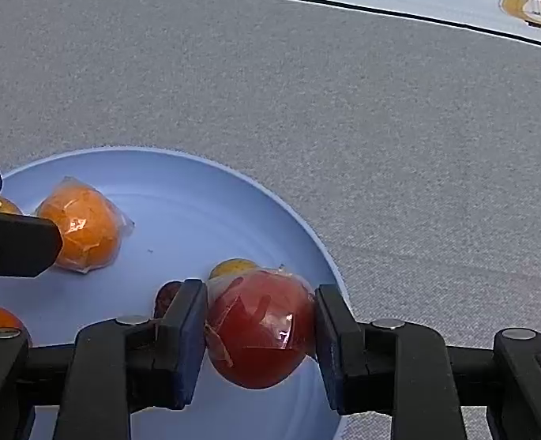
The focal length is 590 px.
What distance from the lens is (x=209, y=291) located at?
0.142 meters

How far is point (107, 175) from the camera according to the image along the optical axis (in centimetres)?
27.9

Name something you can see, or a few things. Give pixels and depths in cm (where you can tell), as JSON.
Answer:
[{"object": "dark date", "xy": [168, 297]}, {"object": "red wrapped fruit", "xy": [258, 340], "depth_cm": 13.2}]

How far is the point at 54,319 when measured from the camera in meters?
0.247

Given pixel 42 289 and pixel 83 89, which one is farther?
pixel 83 89

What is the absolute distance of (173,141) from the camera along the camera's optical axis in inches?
12.62

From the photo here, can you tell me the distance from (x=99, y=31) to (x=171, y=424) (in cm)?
27.0

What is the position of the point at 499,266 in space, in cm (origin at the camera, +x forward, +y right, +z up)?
(28.1, 11.5, -2.5)

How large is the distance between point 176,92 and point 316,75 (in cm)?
8.8

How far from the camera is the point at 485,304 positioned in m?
0.266

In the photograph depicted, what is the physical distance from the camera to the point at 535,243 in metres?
0.289

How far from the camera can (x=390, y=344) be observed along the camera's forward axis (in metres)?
0.101

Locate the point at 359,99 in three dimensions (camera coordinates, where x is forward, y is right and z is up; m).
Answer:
(0.348, 0.054, 0.072)

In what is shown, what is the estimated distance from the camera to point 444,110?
34.6 centimetres

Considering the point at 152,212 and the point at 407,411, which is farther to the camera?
the point at 152,212

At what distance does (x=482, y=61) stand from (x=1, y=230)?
338 mm

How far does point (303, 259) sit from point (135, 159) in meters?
0.094

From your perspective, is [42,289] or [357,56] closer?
[42,289]
